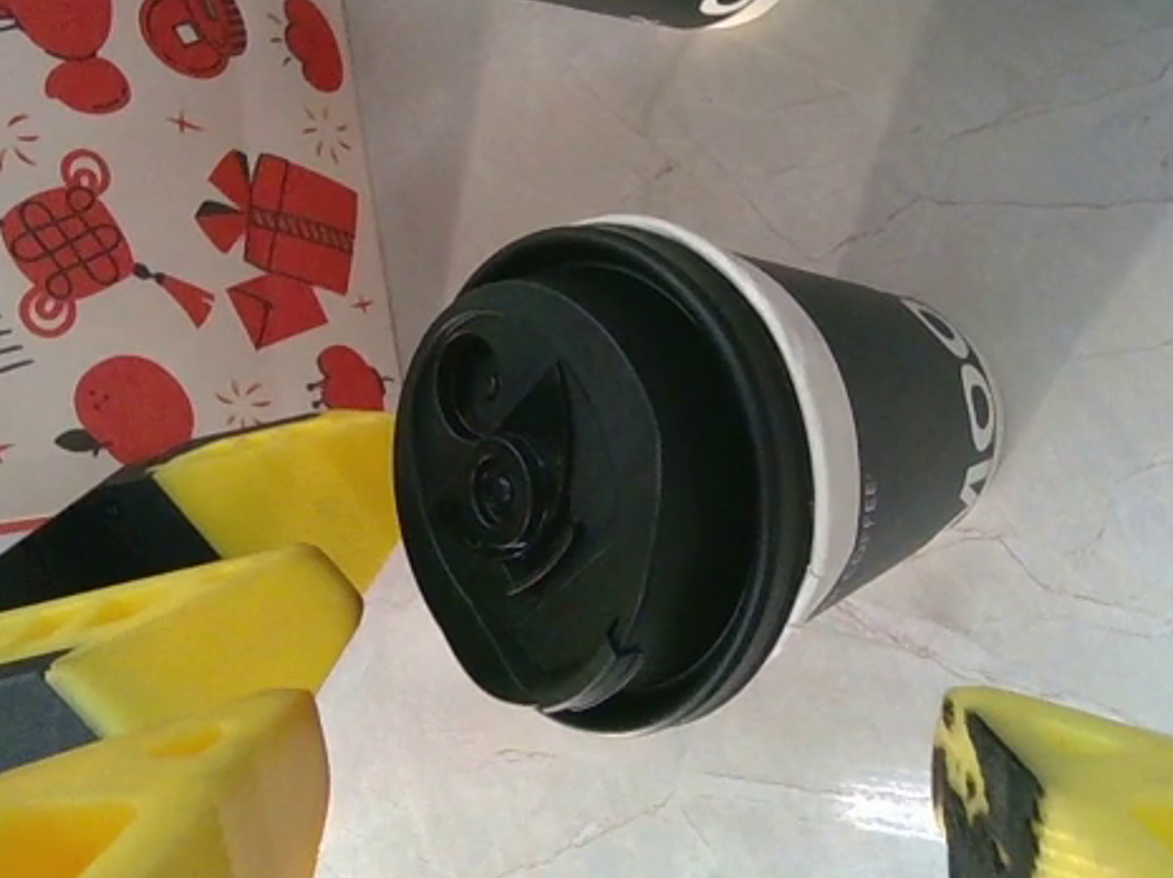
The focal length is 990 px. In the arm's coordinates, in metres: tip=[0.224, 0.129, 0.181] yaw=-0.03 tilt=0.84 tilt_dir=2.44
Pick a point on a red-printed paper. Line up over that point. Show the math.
Red-printed paper: pixel (44, 162)
Going straight down, the gripper lands at: (1128, 527)
Offset right in the image ≈ -0.285 m
Offset up in the image ≈ 0.108 m
Image right, in the arm's axes = (cos(yaw), sin(yaw)) = (cos(-0.03), sin(-0.03)) = (1.000, -0.030)
Image up, in the arm's axes = (-sin(yaw), cos(yaw)) = (0.030, 1.000)
Move = offset right × image right + offset up × image up = -0.285 × (1.000, -0.030) + 0.108 × (0.030, 1.000) = (-0.282, 0.117) m
New position = tip + move = (0.224, 0.129) + (-0.282, 0.117) = (-0.058, 0.246) m
Distance to move = √((-0.282)² + 0.117²) = 0.305 m
Lined up before the move (within 0.02 m)? 0.305 ≥ 0.02, so no
